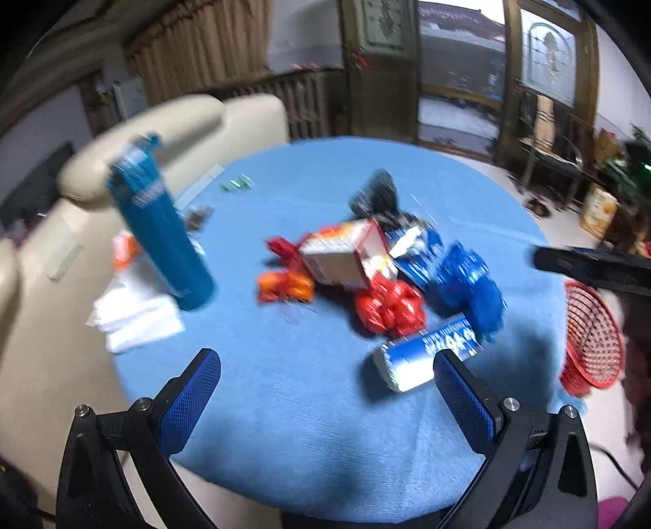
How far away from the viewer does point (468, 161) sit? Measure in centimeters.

Around 204.3cm.

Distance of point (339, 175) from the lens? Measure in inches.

Around 21.5in.

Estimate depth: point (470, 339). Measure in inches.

Around 8.1in.

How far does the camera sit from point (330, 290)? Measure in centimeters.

Around 32.4cm.

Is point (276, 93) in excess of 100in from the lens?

No.

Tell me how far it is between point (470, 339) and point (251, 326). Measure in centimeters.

Around 24.7cm.

